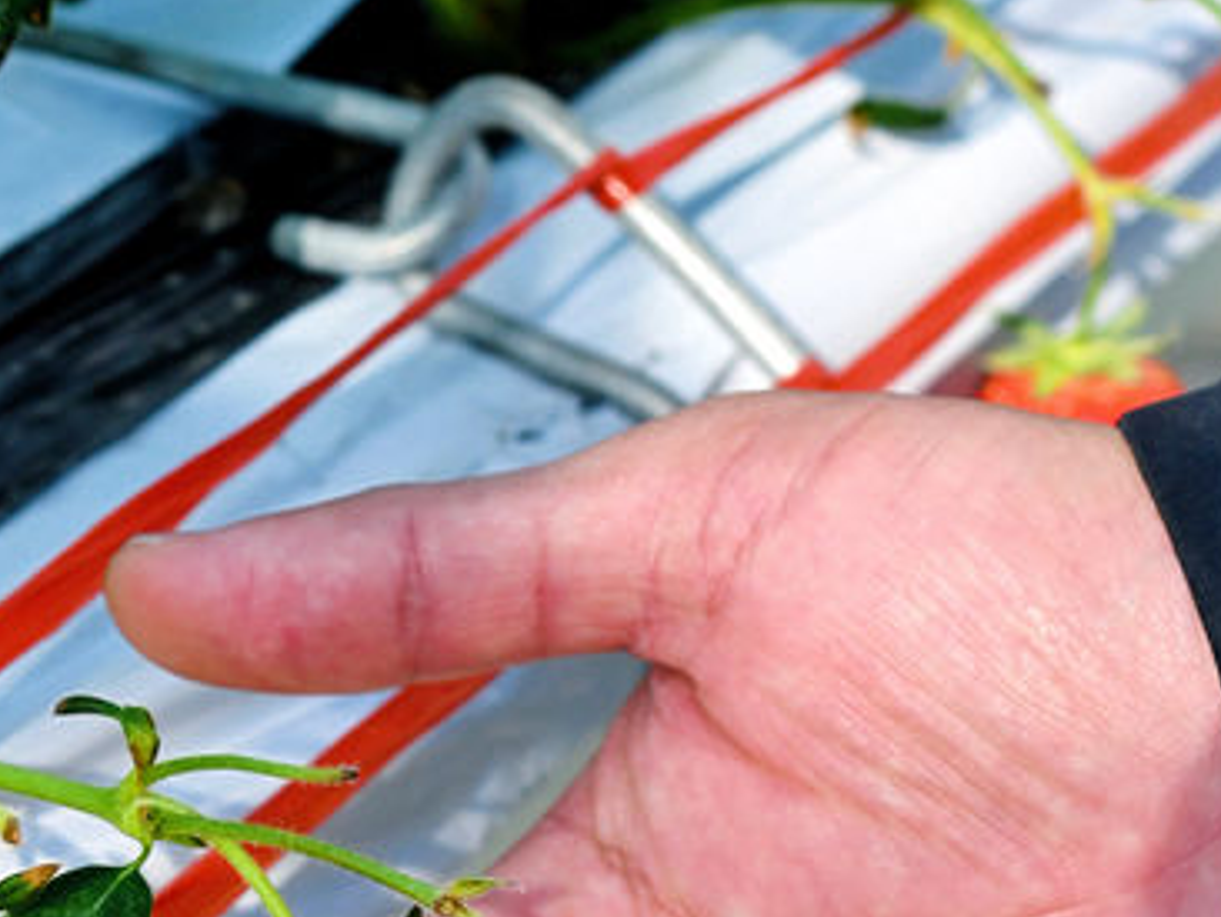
[request] Before the grasp: does the metal hook located at (455,205) fit within a 0.07 meters grip aperture?
[reply] Yes
[request] Work out how far the metal hook located at (455,205) is from the camera's viewpoint. [meters]
[reply] 0.510 meters
